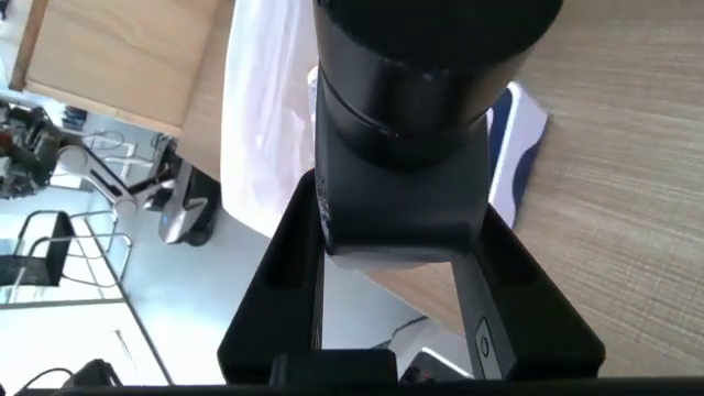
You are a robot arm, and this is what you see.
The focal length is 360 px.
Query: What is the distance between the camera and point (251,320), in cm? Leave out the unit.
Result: 7.6
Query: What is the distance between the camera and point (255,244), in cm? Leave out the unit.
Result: 175.5
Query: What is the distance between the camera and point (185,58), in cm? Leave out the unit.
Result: 71.9
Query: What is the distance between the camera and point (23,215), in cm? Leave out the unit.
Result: 281.4
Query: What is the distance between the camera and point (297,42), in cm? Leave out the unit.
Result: 42.4
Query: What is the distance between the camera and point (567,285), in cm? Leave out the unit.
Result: 25.4
